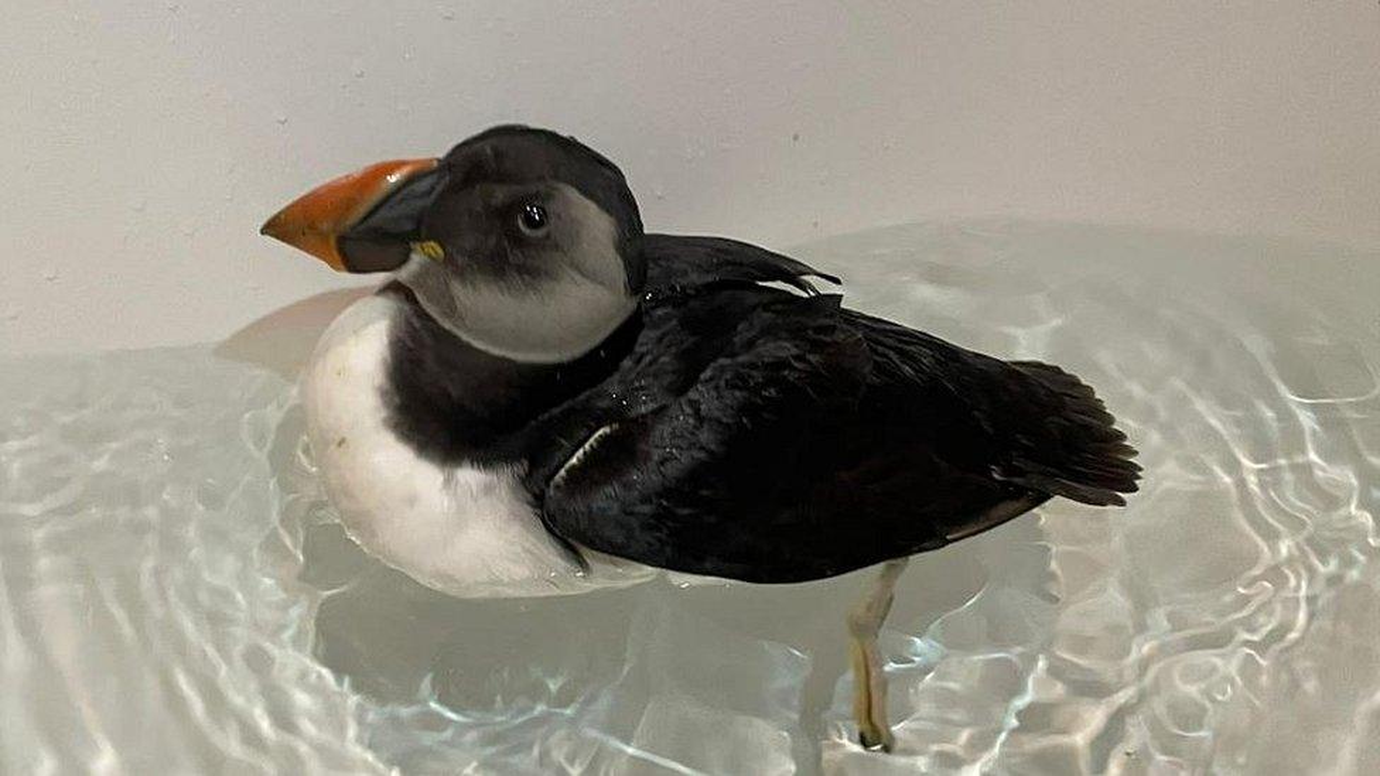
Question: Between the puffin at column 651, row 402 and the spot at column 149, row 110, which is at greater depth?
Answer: The spot at column 149, row 110

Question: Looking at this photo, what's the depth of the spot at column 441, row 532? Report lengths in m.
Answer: About 0.67m

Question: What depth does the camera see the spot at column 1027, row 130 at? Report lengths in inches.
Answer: About 36in

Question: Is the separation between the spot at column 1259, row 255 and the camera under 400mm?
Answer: Nope

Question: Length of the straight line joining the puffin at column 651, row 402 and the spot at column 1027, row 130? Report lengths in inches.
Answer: About 12in

